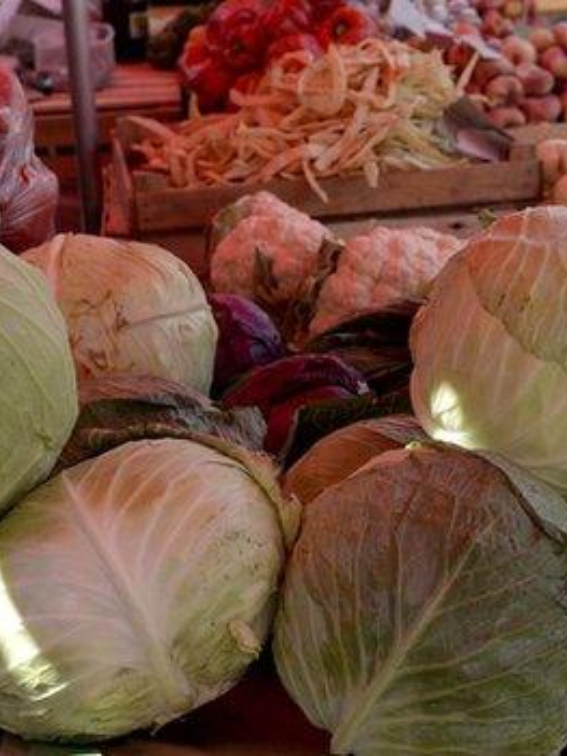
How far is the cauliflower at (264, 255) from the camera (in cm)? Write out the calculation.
Edge pixels: (211, 240), (335, 240)
Physical size ≈ 30.8 cm
Size in pixels = 335 - 211 = 124 px
Focal length ≈ 1310 px
Depth = focal length · physical size / size in pixels = 1310 · 30.8 / 124 = 325.4 cm
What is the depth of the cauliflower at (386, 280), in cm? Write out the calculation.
Edge pixels: (318, 290), (464, 241)
Physical size ≈ 34.6 cm
Size in pixels = √((464 - 318)² + (290 - 241)²) = 154 px
Depth = focal length · physical size / size in pixels = 1310 · 34.6 / 154 = 294.3 cm
